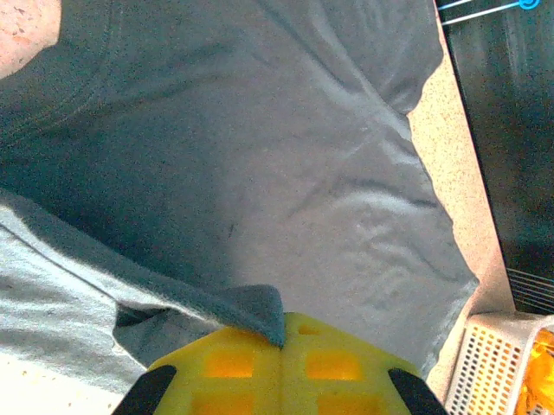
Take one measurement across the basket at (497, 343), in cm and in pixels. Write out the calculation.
Physical size ~ 10.4 cm
Edges: (459, 354), (525, 371)
Size in pixels = sqrt((525 - 459)**2 + (371 - 354)**2) = 68 px
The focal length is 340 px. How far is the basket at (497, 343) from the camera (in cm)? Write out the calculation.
Depth = focal length * physical size / size in pixels = 340 * 10.4 / 68 = 52.0 cm
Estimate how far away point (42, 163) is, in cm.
19.9
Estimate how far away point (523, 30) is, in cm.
35.4
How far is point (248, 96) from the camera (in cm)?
26.8
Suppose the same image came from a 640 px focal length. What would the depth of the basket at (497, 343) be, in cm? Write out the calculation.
Depth = focal length * physical size / size in pixels = 640 * 10.4 / 68 = 97.9 cm
